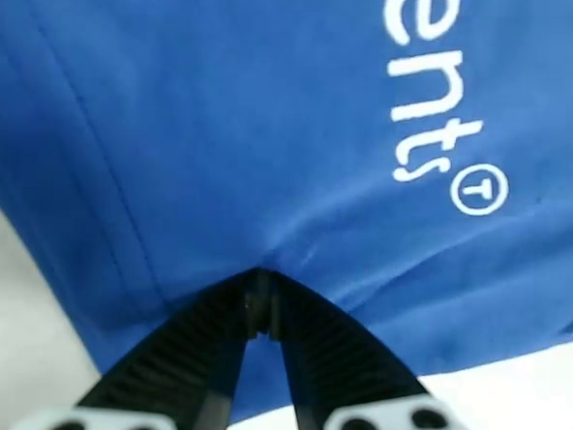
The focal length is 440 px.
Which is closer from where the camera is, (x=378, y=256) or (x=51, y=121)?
(x=51, y=121)

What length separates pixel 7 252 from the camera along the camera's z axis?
103 mm

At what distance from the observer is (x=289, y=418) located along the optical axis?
0.508 feet

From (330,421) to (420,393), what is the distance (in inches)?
0.83

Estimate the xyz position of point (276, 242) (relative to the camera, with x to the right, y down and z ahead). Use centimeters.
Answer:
(-0.3, 0.8, 11.9)

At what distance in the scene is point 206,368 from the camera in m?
0.090

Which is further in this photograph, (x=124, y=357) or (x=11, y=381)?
(x=11, y=381)

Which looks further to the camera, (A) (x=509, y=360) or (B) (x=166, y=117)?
(A) (x=509, y=360)

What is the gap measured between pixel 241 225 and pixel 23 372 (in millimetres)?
77

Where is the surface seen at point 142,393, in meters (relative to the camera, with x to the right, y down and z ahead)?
(-0.027, 0.034, 0.083)

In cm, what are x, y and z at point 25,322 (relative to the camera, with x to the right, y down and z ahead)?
(-6.8, 2.8, 11.5)

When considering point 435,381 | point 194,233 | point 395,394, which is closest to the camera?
point 395,394

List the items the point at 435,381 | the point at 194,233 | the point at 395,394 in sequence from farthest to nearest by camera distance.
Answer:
the point at 435,381 > the point at 194,233 > the point at 395,394

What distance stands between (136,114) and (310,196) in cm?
4.6

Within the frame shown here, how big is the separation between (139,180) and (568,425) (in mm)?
199

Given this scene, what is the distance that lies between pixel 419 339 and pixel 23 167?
0.394 feet

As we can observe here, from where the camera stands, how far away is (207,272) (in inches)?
4.68

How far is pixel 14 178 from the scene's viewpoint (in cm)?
9.5

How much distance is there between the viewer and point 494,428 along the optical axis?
0.177 meters

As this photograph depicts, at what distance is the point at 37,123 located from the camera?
0.297 feet

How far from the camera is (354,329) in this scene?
0.100 meters

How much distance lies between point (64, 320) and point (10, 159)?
4.7 centimetres

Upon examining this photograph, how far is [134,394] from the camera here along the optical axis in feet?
0.272
